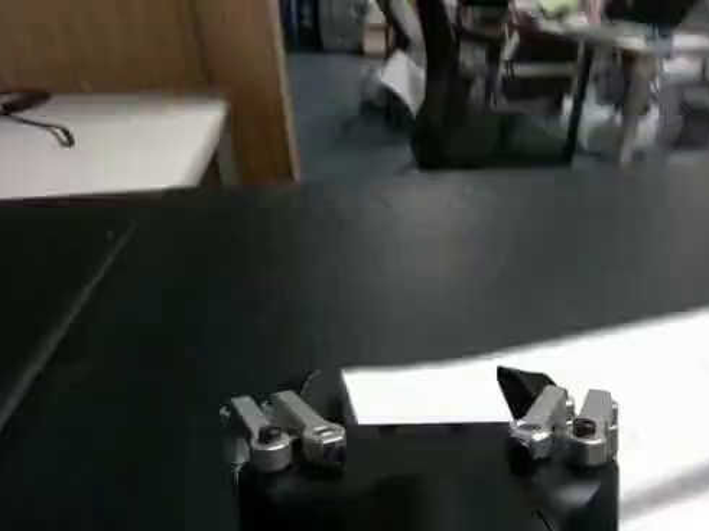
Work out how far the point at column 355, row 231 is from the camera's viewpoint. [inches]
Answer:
Close to 20.6 in.
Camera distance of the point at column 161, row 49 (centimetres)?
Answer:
130.8 cm from the camera.
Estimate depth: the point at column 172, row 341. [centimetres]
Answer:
About 39.0 cm.
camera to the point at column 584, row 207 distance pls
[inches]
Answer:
21.3 in, roughly.
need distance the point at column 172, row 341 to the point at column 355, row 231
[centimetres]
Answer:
~22.0 cm
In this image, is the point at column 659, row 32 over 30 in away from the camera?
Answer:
yes
